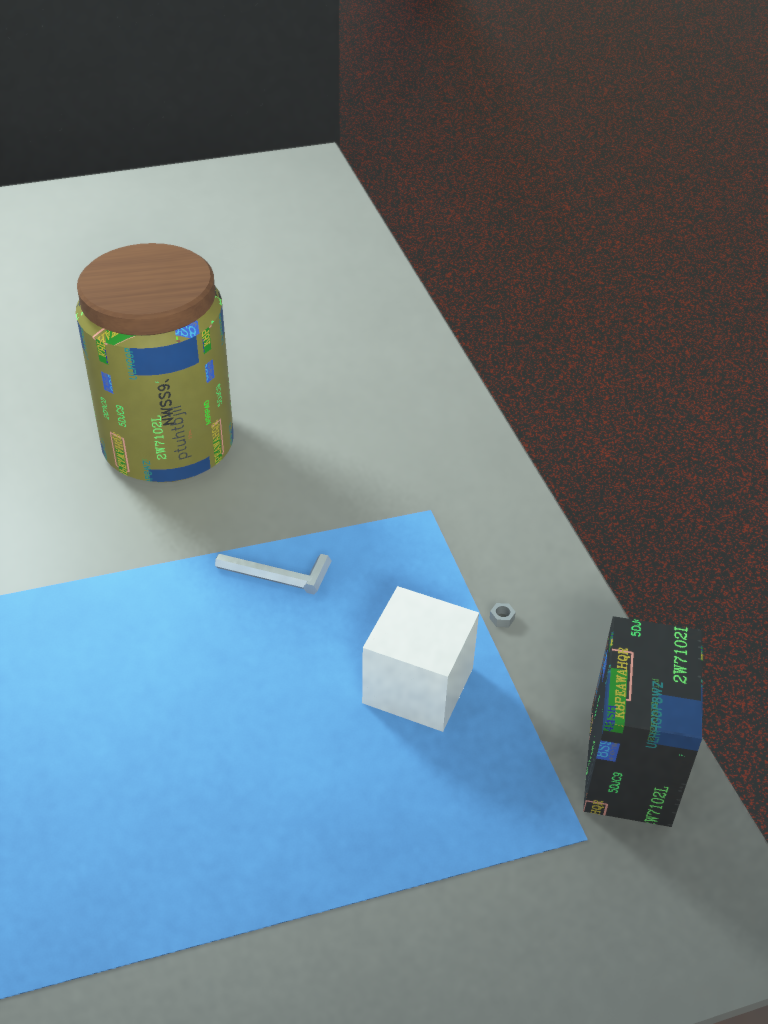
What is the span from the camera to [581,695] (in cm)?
66.5

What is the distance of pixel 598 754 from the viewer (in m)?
0.576

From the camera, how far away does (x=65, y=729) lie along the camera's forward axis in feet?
2.103

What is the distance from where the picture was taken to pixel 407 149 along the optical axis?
248.2cm

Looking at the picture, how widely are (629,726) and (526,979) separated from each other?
0.409ft

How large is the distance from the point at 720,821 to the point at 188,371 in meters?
0.395

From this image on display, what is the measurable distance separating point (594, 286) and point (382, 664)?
161.9 centimetres

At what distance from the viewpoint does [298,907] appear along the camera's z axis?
1.870 feet

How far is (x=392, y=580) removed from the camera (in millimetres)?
724

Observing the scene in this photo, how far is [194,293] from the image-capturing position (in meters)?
0.708

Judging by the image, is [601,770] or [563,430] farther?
[563,430]

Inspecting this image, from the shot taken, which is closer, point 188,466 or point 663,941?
point 663,941

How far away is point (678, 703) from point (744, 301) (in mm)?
1678

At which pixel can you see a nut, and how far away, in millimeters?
(502, 610), 705 millimeters

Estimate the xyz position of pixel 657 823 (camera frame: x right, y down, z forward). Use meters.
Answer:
(0.138, 0.158, 0.605)

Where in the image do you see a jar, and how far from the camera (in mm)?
(156, 361), 709 mm

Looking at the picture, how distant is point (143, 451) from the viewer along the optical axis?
75.8 cm

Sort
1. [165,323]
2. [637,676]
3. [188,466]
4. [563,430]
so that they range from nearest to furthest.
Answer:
[637,676], [165,323], [188,466], [563,430]

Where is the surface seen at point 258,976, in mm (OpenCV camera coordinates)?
(-57, 212, 546)
